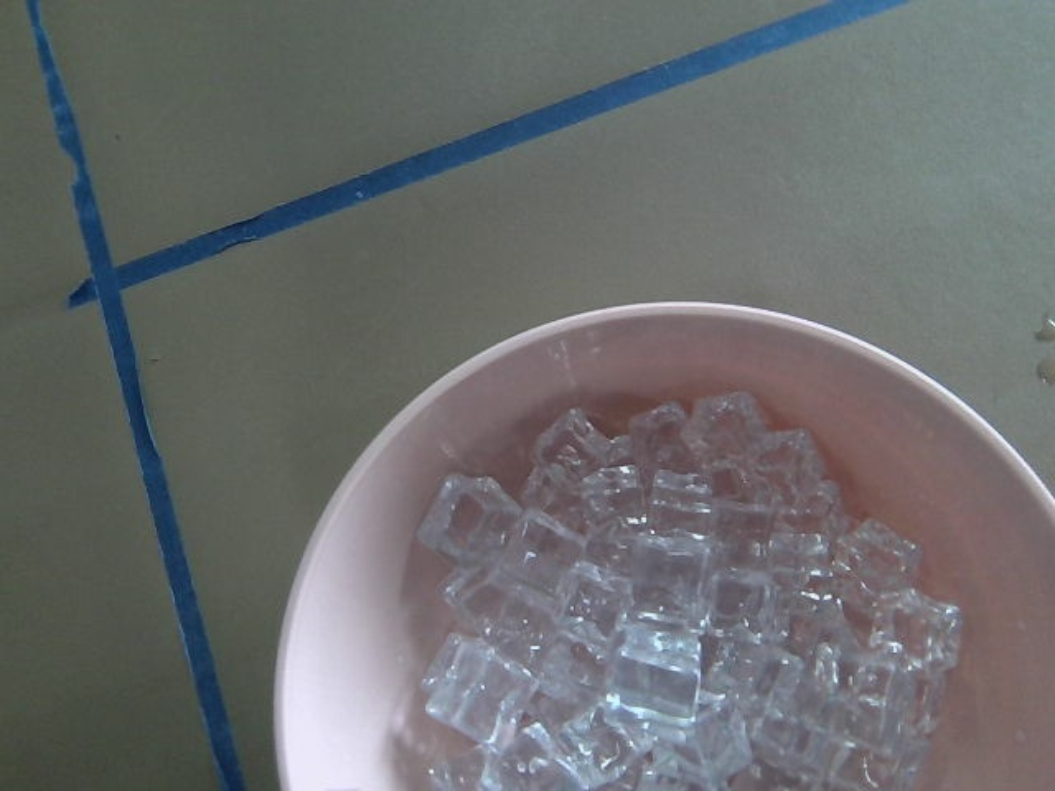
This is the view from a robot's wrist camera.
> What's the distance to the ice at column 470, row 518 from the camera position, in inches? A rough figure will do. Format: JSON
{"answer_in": 10}
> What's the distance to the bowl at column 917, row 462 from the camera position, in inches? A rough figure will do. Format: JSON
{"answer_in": 8}
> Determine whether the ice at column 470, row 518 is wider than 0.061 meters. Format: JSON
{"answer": false}
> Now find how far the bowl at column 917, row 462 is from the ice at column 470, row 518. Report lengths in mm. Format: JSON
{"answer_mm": 132}
